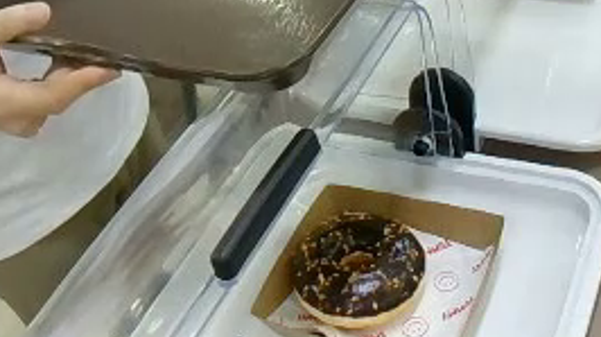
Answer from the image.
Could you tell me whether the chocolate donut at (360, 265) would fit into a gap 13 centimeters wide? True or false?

True.

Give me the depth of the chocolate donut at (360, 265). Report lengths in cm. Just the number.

56

